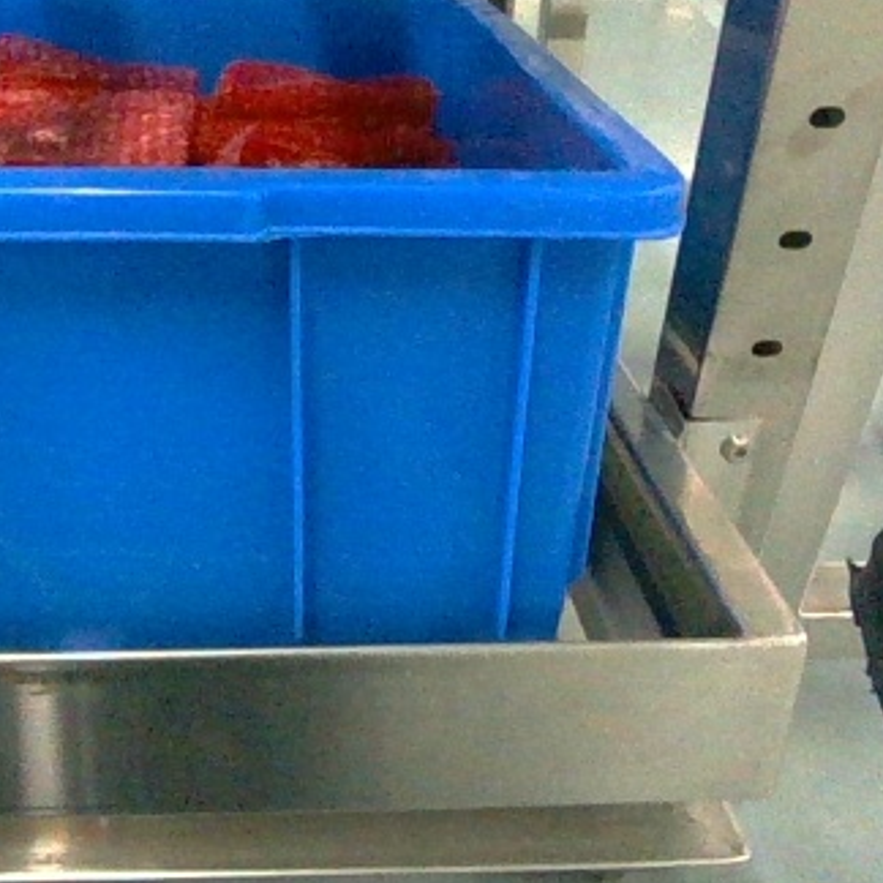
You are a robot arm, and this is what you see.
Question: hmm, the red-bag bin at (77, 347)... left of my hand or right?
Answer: left

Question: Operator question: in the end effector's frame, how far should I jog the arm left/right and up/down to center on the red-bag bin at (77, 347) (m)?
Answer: left by 0.079, then down by 0.096

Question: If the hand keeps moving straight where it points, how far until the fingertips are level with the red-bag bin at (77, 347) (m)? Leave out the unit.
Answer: 0.186

